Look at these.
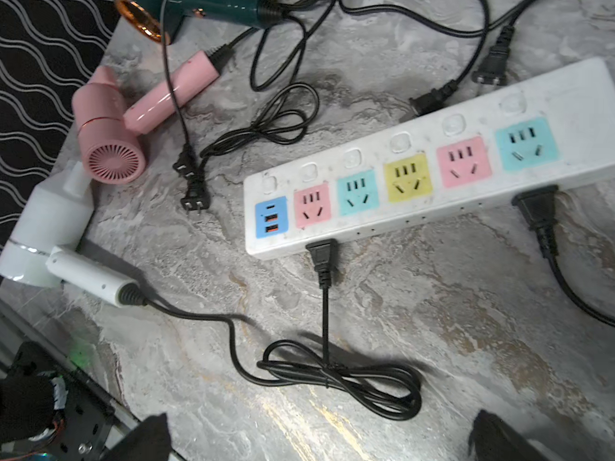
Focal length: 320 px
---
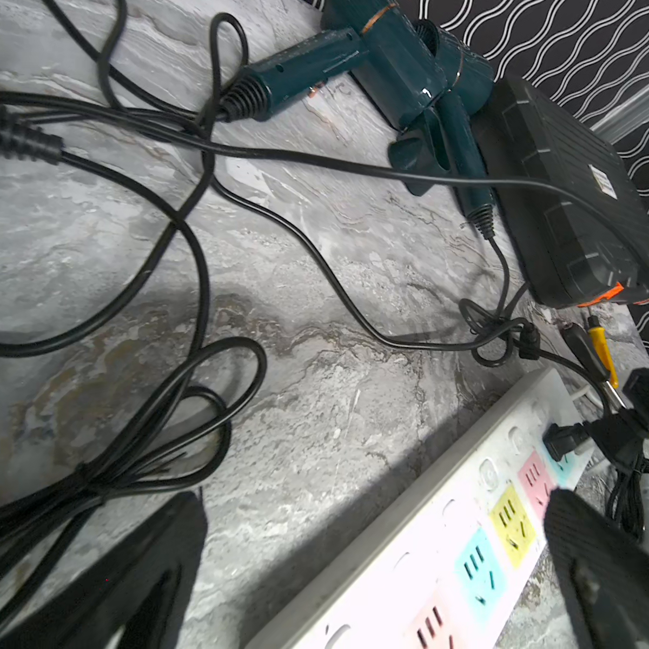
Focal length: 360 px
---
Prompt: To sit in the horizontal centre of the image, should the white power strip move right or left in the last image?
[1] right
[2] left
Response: [2] left

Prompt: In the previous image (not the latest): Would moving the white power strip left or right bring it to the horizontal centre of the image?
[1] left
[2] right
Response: [1] left

